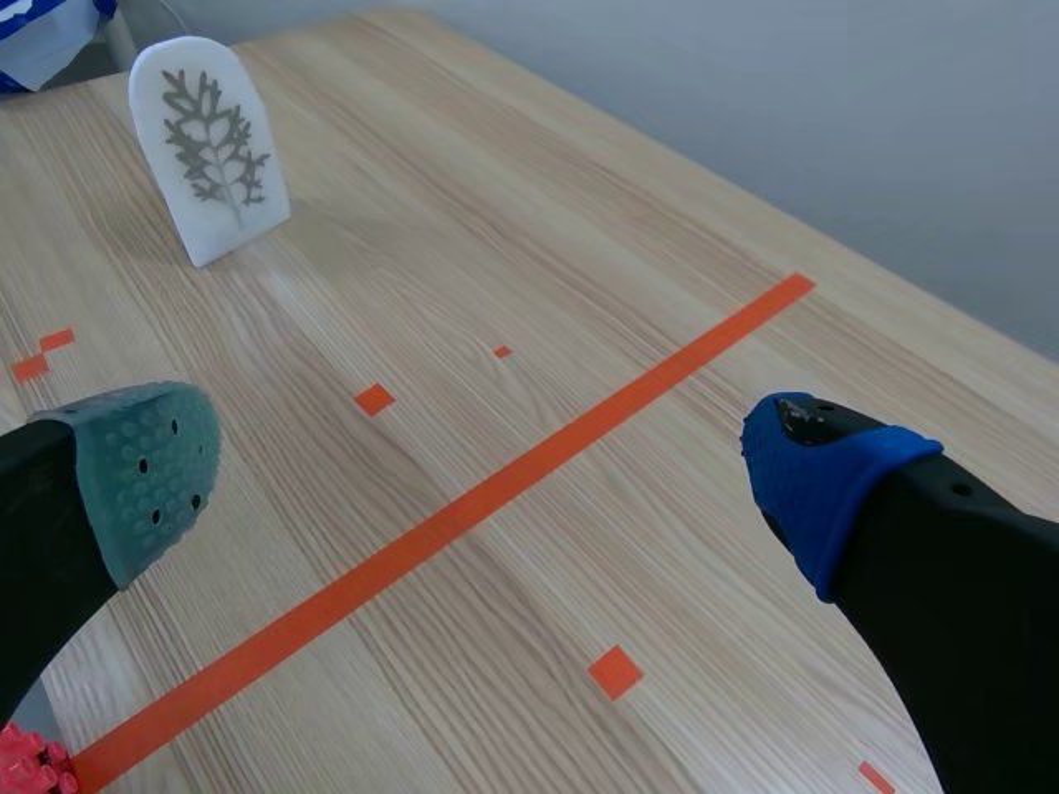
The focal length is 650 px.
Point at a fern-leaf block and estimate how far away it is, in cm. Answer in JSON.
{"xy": [209, 144], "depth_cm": 44.6}
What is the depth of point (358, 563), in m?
0.338
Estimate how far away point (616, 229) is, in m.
0.533
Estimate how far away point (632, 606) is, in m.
0.328
